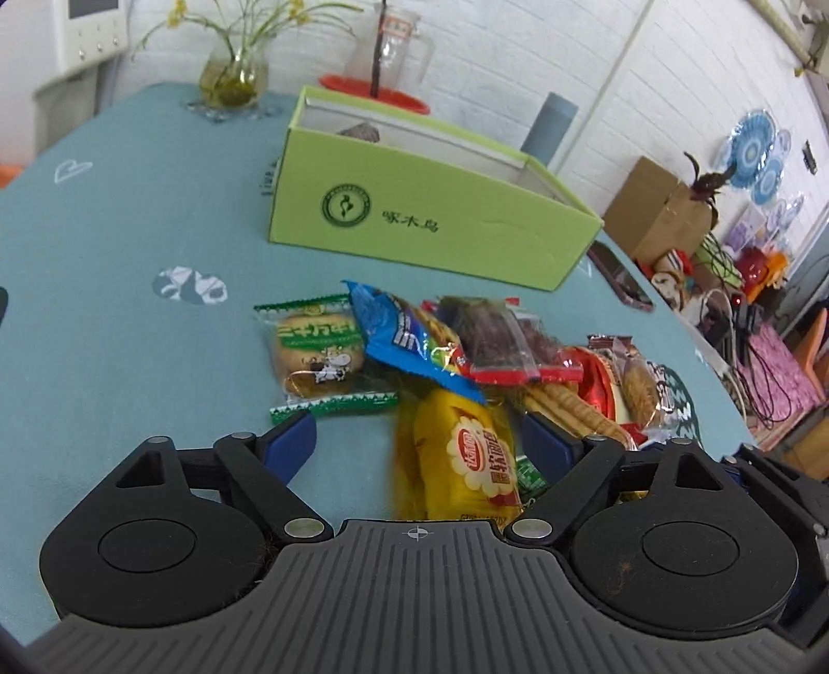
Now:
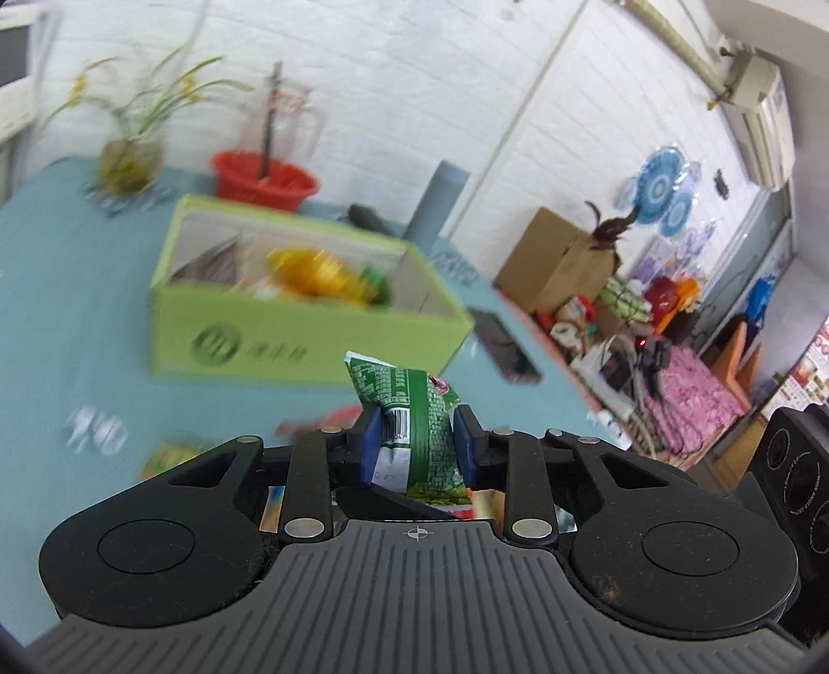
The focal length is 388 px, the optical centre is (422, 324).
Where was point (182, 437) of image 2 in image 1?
[297, 297]
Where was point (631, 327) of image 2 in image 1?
[726, 288]
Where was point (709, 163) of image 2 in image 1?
[797, 133]
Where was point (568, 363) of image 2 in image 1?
[670, 309]
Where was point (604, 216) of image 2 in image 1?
[702, 171]
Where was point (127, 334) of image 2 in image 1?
[238, 207]
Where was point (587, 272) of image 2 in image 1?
[685, 226]
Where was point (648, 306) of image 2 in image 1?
[739, 274]
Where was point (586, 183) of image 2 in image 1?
[684, 138]
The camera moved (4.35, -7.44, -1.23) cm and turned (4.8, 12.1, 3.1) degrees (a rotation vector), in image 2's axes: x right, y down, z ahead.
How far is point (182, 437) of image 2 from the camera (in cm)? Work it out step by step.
Match in image 1: (297, 297)
Lens distortion: too large to triangulate
Depth ≈ 23.3 cm
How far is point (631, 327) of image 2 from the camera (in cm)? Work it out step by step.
Match in image 1: (726, 288)
Lens distortion: too large to triangulate
Depth ≈ 104.5 cm
